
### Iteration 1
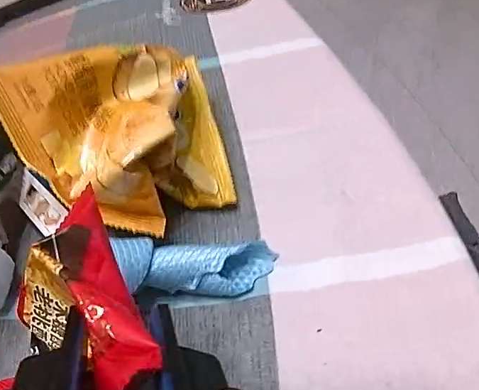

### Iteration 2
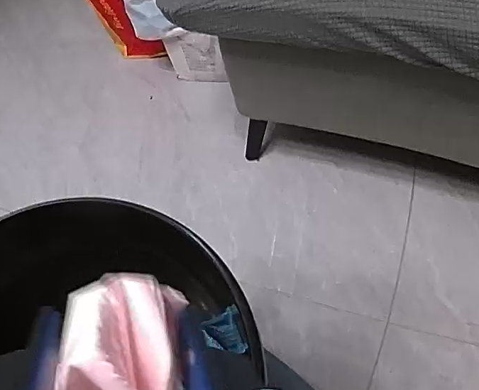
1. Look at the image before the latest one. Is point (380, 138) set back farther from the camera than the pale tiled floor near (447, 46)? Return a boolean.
False

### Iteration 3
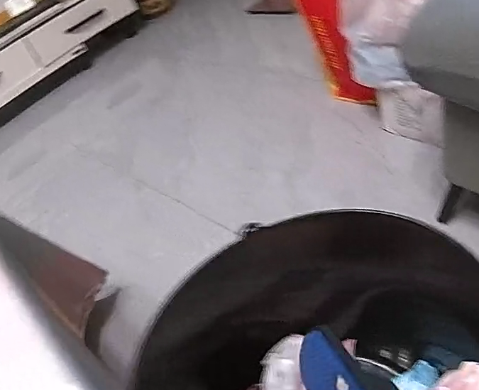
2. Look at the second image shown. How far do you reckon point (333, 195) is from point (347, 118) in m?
0.150 m.
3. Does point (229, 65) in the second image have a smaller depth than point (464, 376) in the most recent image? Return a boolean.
False
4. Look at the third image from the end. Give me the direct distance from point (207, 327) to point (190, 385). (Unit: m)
0.121 m.
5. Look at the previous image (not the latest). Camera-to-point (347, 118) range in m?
0.633 m.
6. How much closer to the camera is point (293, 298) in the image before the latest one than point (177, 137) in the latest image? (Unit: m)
0.643 m.
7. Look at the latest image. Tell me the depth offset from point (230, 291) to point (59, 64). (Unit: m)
1.583 m.
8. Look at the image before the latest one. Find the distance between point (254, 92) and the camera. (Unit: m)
0.667 m.
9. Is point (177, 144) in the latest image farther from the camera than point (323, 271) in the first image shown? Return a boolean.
True
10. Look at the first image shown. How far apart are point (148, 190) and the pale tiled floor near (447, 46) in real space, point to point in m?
1.141 m.
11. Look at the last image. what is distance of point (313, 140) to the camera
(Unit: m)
1.093 m.
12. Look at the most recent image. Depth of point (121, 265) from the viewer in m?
0.927 m.
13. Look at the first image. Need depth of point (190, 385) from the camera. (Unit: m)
0.086 m.
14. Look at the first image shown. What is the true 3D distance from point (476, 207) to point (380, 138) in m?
0.578 m.
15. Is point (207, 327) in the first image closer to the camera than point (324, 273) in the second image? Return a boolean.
True
